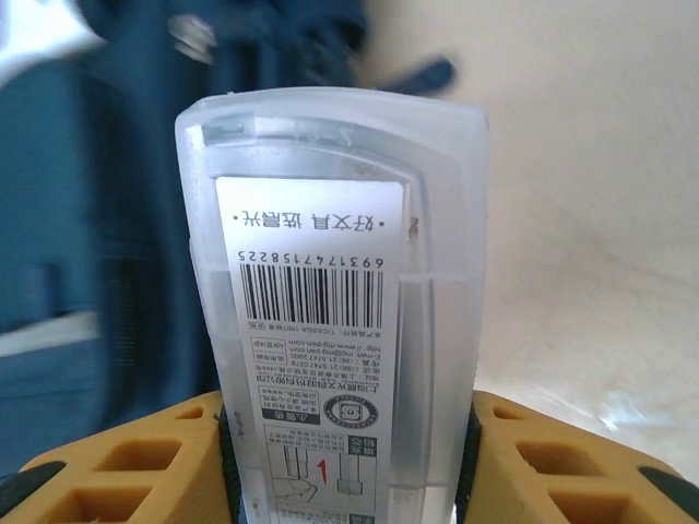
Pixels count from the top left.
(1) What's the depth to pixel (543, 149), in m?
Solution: 0.161m
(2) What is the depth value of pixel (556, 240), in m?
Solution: 0.159m
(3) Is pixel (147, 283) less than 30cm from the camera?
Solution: yep
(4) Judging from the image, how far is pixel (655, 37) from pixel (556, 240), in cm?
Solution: 7.4cm
